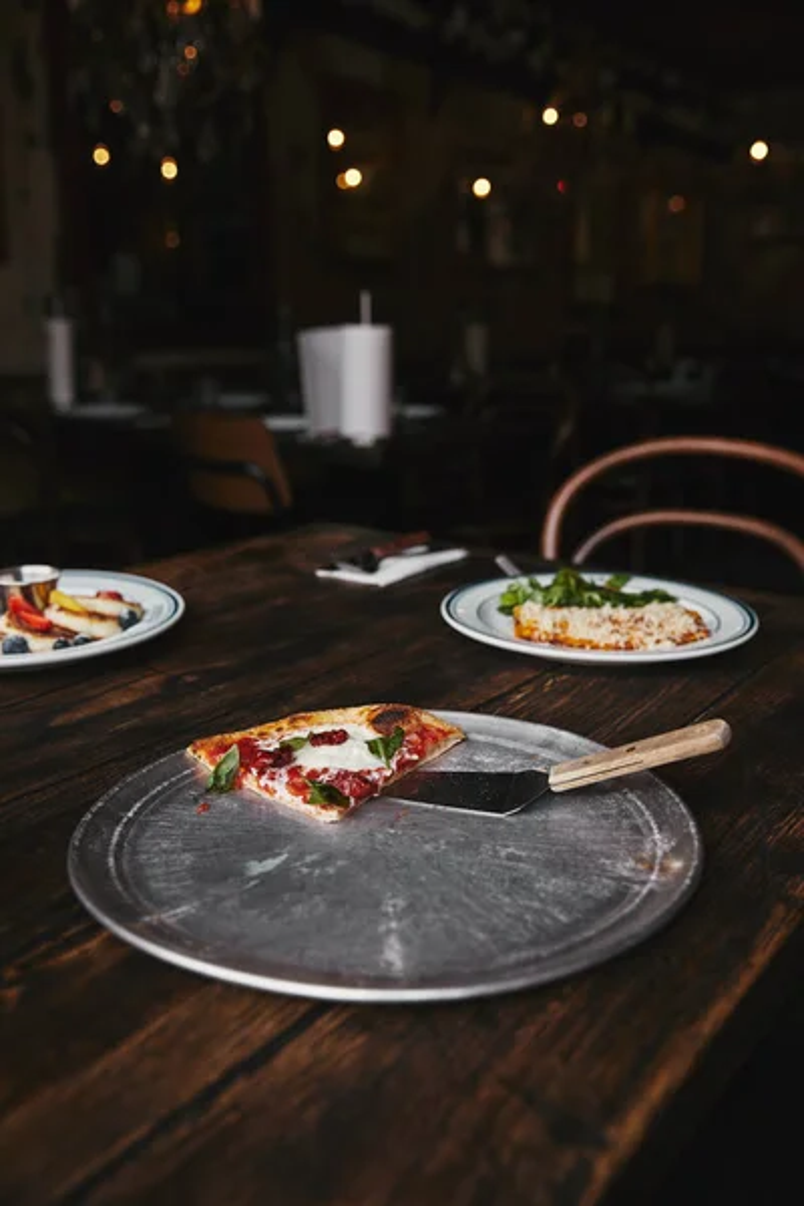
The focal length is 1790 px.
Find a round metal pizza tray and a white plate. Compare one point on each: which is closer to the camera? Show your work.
Round metal pizza tray: pixel (388, 881), depth ≈ 102.8 cm
White plate: pixel (501, 626), depth ≈ 152.0 cm
Compare the depths: 102.8 < 152.0
Closer: round metal pizza tray
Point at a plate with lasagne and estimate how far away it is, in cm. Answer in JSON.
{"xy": [601, 616], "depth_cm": 148.4}
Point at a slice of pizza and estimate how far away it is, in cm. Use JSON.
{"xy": [326, 754], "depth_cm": 115.5}
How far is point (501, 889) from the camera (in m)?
1.022
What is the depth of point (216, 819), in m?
1.095
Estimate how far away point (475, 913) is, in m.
1.001
